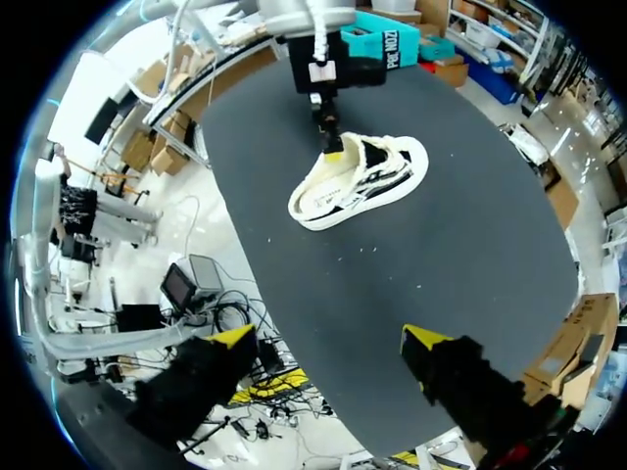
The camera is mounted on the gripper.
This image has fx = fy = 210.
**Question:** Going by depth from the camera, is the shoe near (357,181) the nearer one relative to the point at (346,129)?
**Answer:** Yep

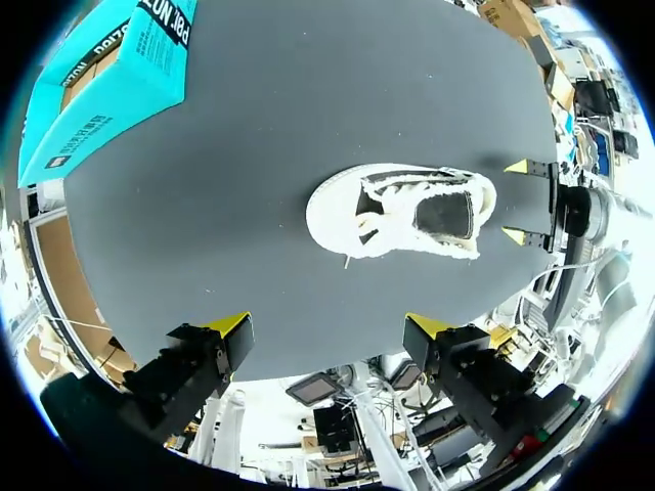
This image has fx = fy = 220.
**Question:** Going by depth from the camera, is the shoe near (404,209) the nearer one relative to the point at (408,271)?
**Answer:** Yep

